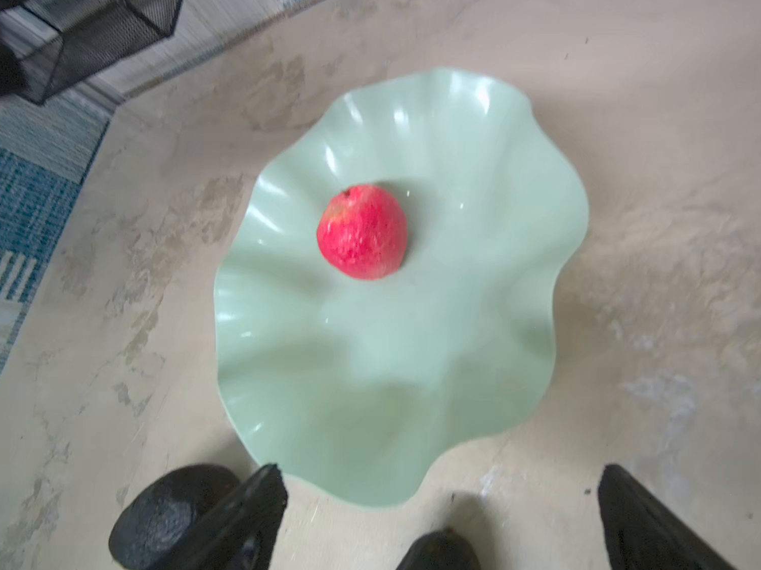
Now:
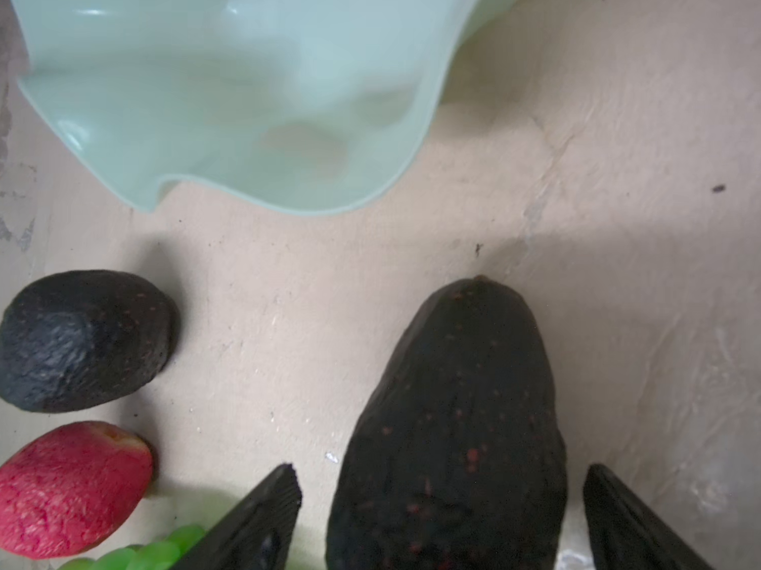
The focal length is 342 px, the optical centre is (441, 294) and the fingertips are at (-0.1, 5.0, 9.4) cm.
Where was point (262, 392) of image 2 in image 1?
out of view
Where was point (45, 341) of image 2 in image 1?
[167, 524]
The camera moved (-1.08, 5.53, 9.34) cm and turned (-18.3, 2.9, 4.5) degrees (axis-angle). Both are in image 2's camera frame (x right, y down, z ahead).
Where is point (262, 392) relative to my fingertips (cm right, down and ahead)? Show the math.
Match in image 1: out of view, so can't triangulate
Depth by eye: about 15.8 cm
Right of the camera: about -8.3 cm
Down from the camera: about 4.3 cm
From the fingertips = (right, down, depth) - fingertips = (-8.3, 4.3, 15.8) - (-0.1, 5.0, 9.4) = (-8.2, -0.7, 6.4) cm
Between the fingers? no
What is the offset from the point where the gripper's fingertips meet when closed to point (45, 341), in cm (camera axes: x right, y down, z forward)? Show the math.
Match in image 1: (167, 524)
Lens distortion: small
Corrected for the turn = (167, 524) rotated by (18.3, -2.9, -4.5) degrees = (195, 413)
Parallax in x = 195 - 45 = 150 px
Pixels from centre = 195 - 441 = -246 px
Depth = (focal length * move right - pixels from centre * move ahead) / parallax = (342 * (-1.08) - (-246) * 9.34) / 150 = (-369.36 - (-2297.64)) / 150 = 1928.28 / 150 = 12.9 cm
Right of the camera = (x - centre x) * depth / focal length = (45 - 441) * 12.9 / 342 = -14.9 cm
Down from the camera = (y - centre y) * depth / focal length = (341 - 294) * 12.9 / 342 = 1.8 cm
From the fingertips = (right, down, depth) - fingertips = (-14.9, 1.8, 12.9) - (-0.1, 5.0, 9.4) = (-14.8, -3.2, 3.5) cm
Between the fingers? no
